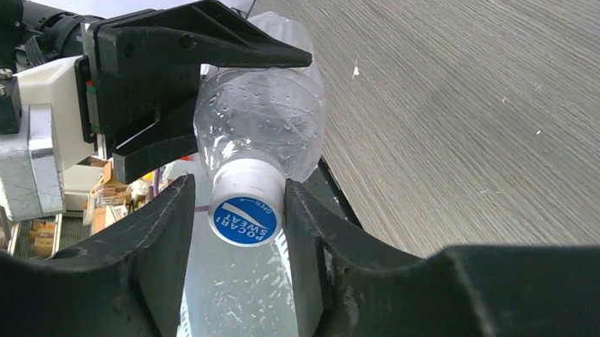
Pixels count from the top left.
<question>Assuming the wider bottle stays put, should the cap seen at (249, 183) be carried down or up in the picture to reach it? Answer in JSON.</question>
<answer>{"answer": "up"}</answer>
<question>Would the gripper's fingertips be short of the wider bottle after a 2cm push forward? Answer in JSON.</question>
<answer>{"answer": true}</answer>
